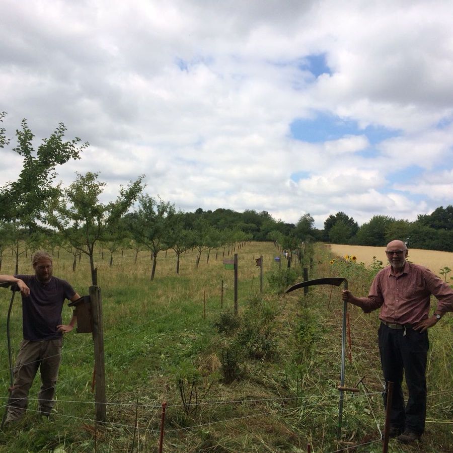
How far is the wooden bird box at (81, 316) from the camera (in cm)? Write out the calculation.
Endpoints: (81, 296), (89, 333)
True size ≈ 36.6 cm
Size in pixels = √((89 − 81)² + (333 − 296)²) = 38 px
Focal length ≈ 340 px
Depth = focal length × true size ÷ size in pixels = 340 × 36.6 ÷ 38 = 327.5 cm
